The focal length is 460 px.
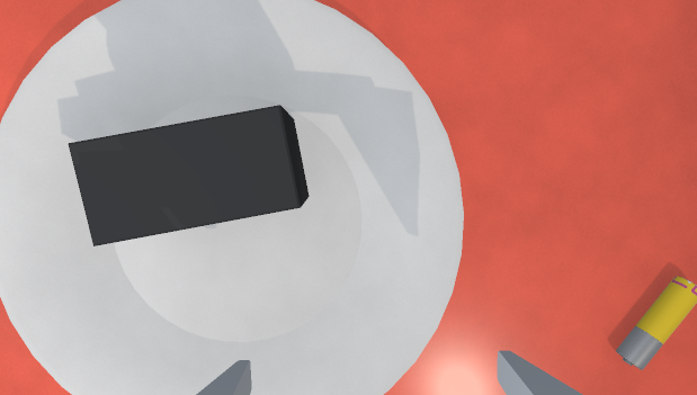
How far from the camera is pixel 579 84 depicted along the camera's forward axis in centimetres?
23.0

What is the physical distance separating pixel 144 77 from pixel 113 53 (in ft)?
0.050

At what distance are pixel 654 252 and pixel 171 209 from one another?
9.27 inches

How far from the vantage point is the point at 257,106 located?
0.223m

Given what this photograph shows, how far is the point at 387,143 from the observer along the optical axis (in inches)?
8.55

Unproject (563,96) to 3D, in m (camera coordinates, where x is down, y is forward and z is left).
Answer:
(-0.050, 0.230, -0.107)

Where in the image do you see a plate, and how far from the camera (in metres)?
(243, 281), 0.229 metres

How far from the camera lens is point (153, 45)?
0.208m

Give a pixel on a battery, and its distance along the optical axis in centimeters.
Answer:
[659,322], 22.7 centimeters

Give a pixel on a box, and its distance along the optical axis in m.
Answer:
[189,174], 0.167 m

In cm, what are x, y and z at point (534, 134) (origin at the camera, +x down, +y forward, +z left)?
(-3.1, 23.1, -9.3)

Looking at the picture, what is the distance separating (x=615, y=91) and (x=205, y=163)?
200mm

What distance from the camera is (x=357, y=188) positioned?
227 mm

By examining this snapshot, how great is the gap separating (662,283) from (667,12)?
0.137 m

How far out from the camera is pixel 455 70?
22.8 cm

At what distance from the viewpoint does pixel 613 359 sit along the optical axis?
0.793 feet

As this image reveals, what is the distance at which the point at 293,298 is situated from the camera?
0.755ft
